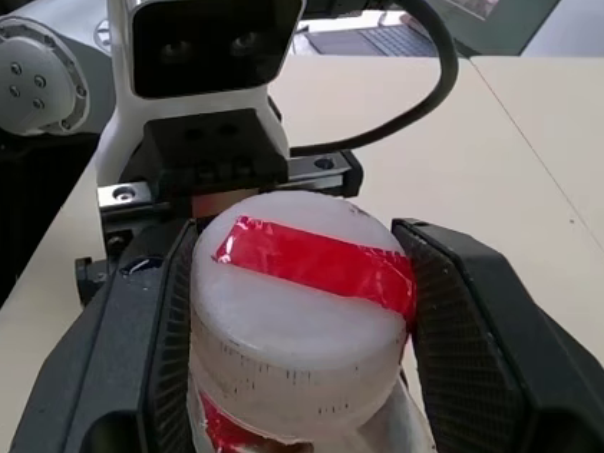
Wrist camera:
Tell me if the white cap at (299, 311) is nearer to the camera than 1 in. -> nope
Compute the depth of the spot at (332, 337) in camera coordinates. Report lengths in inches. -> 3.4
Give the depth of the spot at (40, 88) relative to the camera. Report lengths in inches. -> 8.9
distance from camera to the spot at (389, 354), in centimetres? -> 8.9
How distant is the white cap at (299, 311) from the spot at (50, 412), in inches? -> 1.6
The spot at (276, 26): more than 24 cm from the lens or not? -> nope
